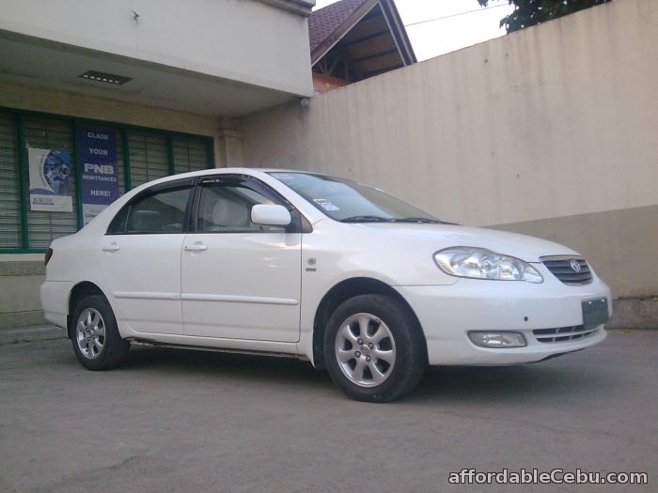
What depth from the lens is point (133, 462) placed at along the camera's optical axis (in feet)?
11.6

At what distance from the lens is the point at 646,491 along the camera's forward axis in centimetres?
295

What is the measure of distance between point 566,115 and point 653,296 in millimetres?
2344

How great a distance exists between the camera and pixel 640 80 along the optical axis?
7.78 meters

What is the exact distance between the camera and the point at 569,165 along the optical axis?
834cm

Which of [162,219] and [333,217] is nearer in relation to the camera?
[333,217]

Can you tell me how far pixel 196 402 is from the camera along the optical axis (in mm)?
4816

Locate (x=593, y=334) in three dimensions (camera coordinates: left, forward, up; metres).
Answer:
(-1.79, 4.68, -0.60)

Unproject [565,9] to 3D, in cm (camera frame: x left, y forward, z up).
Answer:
(-419, 1229, 420)

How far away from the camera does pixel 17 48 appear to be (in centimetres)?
843

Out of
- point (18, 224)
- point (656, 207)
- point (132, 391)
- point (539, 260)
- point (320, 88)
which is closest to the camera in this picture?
point (539, 260)

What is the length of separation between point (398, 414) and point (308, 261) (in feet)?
3.96

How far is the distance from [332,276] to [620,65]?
5.18 meters

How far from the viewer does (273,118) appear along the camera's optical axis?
39.1ft

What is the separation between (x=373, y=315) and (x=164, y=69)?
637cm

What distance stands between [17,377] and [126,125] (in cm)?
582

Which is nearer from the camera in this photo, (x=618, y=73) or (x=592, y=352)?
(x=592, y=352)

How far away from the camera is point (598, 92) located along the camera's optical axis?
26.6 ft

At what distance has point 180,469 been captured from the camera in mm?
3406

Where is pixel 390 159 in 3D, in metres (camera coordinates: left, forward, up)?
(-0.90, 10.17, 1.28)

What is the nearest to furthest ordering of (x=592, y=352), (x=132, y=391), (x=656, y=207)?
(x=132, y=391) → (x=592, y=352) → (x=656, y=207)

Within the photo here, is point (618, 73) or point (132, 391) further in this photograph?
point (618, 73)

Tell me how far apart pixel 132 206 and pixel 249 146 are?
633 centimetres
